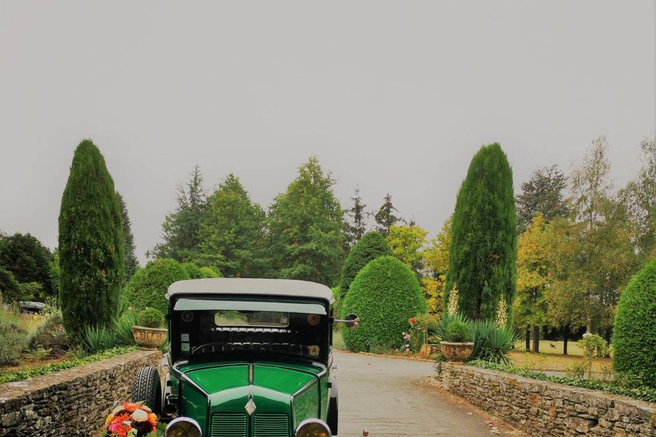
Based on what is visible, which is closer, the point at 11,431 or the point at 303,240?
the point at 11,431

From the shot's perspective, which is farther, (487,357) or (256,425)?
(487,357)

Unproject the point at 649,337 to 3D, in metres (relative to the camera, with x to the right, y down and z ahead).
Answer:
(3.90, 1.44, 7.19)

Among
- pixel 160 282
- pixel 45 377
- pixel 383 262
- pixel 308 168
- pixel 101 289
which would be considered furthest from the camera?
pixel 308 168

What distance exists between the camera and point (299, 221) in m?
46.4

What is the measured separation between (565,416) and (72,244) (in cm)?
1033

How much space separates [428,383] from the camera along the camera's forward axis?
1342 centimetres

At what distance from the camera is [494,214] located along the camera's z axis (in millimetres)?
17018

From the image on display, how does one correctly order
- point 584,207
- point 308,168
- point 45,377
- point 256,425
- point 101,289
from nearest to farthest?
point 256,425
point 45,377
point 101,289
point 584,207
point 308,168

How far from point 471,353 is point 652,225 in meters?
19.6

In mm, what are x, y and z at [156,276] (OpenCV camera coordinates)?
(-4993, 1688, 17263)

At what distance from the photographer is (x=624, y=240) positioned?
28.2 m

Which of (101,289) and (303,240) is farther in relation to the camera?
(303,240)

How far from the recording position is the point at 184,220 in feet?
175

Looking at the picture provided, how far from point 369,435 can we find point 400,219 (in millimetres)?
44789

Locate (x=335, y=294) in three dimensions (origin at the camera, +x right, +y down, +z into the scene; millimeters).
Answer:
(410, 4161, 32250)

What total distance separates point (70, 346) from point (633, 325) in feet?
37.1

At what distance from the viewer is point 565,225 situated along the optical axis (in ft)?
99.4

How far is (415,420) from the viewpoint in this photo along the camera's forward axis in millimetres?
9165

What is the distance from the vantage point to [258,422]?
484 cm

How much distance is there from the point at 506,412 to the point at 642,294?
3.10 meters

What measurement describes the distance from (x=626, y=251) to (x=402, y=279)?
13564mm

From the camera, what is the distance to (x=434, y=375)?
45.7ft
